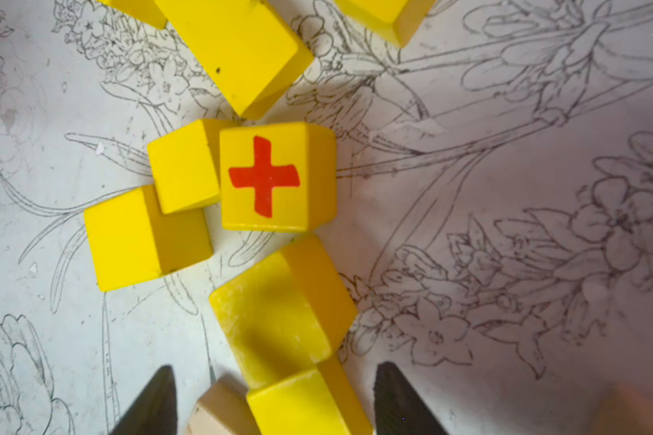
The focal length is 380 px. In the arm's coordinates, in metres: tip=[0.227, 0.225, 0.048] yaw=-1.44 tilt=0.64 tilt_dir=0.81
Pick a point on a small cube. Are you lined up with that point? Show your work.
Small cube: pixel (308, 425)
Going straight down, the gripper lands at: (294, 368)
Offset right in the picture ≈ -0.001 m
Offset up in the picture ≈ -0.024 m
Picture right, in the arm's axes = (cos(yaw), sin(yaw)) = (cos(-1.44), sin(-1.44)) = (0.130, -0.991)
Picture up, in the arm's axes = (-sin(yaw), cos(yaw)) = (0.991, 0.130)
Move = offset right × picture right + offset up × picture up = -0.001 × (0.130, -0.991) + (-0.024) × (0.991, 0.130) = (-0.024, -0.002) m
Goal = tip + move = (0.227, 0.225) + (-0.024, -0.002) = (0.203, 0.223) m
Length of the move = √((-0.024)² + (-0.002)²) = 0.024 m
Lined up (within 0.02 m)? 0.024 ≥ 0.02, so no
